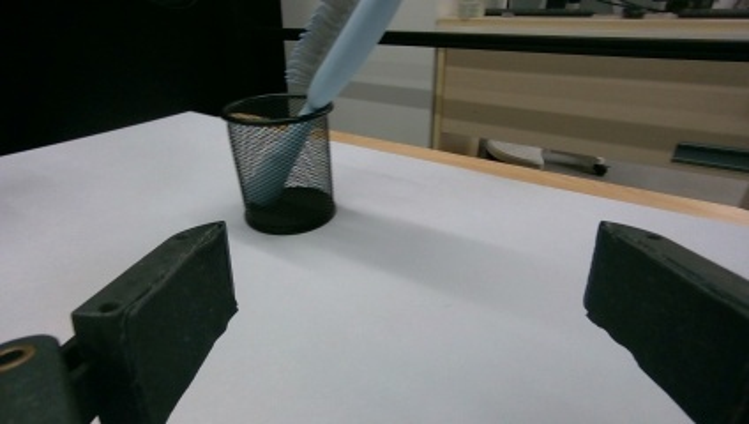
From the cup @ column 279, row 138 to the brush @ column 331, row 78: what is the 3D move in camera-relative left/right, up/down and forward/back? right: 0.039m, up: 0.037m, back: 0.019m
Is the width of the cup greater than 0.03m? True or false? true
